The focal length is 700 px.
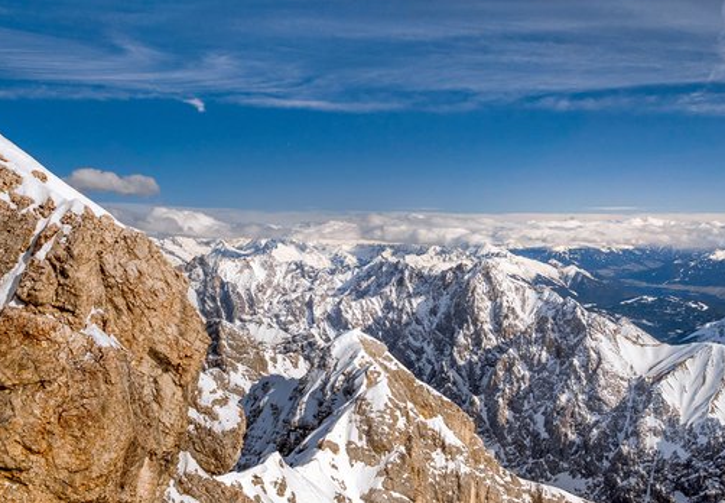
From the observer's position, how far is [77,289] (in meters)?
40.1

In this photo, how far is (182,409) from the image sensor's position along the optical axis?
4704cm

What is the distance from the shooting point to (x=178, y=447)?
157 ft

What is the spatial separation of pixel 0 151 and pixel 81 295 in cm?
1203

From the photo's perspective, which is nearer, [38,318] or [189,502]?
[38,318]

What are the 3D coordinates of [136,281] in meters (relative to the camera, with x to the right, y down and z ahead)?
(-14.39, 1.88, 43.62)

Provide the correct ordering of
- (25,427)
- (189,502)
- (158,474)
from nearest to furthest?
(25,427)
(158,474)
(189,502)

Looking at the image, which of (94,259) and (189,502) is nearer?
(94,259)

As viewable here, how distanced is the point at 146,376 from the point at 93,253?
8374mm

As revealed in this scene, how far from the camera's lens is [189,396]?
48023 mm

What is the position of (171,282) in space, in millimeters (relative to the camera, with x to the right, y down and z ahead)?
(-12902, 2087, 46322)

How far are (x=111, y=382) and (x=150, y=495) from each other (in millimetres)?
9305

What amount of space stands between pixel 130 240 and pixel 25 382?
37.8ft

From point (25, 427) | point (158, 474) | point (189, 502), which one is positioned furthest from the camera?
point (189, 502)

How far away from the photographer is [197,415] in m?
78.2

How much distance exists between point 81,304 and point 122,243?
532cm

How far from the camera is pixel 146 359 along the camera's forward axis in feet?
144

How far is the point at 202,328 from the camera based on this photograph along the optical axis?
47455 millimetres

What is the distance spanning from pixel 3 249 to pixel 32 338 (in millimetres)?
6804

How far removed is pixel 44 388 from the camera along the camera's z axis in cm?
3721

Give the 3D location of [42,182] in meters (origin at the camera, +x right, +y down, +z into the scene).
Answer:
(-20.83, -4.46, 44.29)

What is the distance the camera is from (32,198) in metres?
42.6

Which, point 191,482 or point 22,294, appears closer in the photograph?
point 22,294
